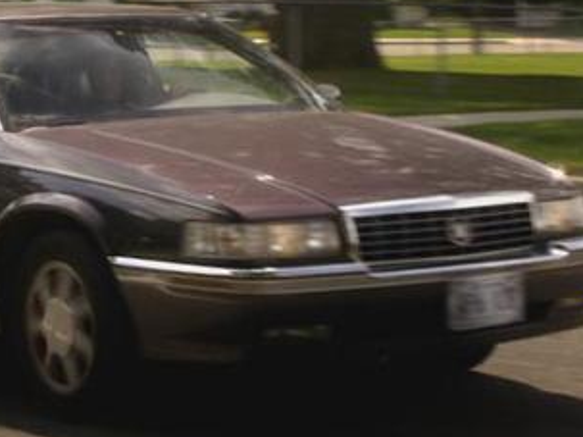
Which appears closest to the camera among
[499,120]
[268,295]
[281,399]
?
[268,295]

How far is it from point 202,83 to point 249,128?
57cm

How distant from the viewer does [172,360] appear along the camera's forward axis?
563 cm

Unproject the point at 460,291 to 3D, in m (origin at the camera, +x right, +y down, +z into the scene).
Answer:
(0.55, 0.24, 5.61)

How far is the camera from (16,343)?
6190 mm

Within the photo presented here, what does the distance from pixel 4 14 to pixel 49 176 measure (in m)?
1.21

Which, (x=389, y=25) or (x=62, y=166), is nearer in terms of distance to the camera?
(x=62, y=166)

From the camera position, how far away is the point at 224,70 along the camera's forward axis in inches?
279

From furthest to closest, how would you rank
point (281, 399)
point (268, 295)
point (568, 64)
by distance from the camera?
point (568, 64)
point (281, 399)
point (268, 295)

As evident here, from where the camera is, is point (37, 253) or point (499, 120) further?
point (499, 120)

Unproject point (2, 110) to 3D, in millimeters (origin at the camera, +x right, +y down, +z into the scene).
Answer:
(-1070, -399, 6353)

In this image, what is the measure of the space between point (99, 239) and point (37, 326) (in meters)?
0.52

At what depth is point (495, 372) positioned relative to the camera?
6.92m

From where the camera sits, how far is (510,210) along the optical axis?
5.86 meters

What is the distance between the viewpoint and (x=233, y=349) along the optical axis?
18.0 feet

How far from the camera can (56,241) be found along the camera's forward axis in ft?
19.3

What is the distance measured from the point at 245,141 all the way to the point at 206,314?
867mm

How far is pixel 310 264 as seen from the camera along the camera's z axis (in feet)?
17.8

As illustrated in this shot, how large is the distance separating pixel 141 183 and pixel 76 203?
0.26 meters

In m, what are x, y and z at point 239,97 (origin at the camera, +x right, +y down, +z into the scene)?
(-0.21, -0.49, 6.90)

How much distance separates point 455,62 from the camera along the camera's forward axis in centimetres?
2304

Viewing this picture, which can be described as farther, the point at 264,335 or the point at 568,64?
the point at 568,64

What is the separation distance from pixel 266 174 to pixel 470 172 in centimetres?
76
